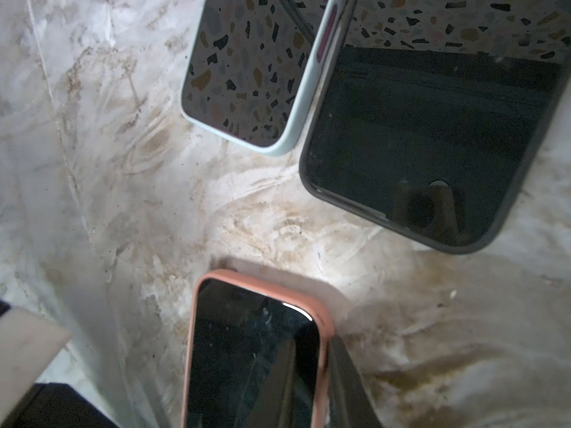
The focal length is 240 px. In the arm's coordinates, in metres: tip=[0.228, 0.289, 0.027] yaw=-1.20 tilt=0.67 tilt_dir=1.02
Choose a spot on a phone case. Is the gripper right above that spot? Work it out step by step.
Phone case: pixel (309, 304)
Going straight down, the gripper lands at: (310, 349)
Error right in the image: about -0.001 m
Error up in the image: about 0.016 m
Image right, in the arm's axes = (cos(yaw), sin(yaw)) = (cos(-1.20), sin(-1.20)) = (0.362, -0.932)
Image up, in the arm's axes = (-sin(yaw), cos(yaw)) = (0.932, 0.362)
Move = error right * image right + error up * image up = -0.001 * (0.362, -0.932) + 0.016 * (0.932, 0.362) = (0.015, 0.007) m
Goal = tip + move = (0.228, 0.289) + (0.015, 0.007) = (0.243, 0.296) m
Distance to move = sqrt(0.015^2 + 0.007^2) = 0.017 m
Lined up (within 0.02 m)? 0.017 < 0.02, so yes
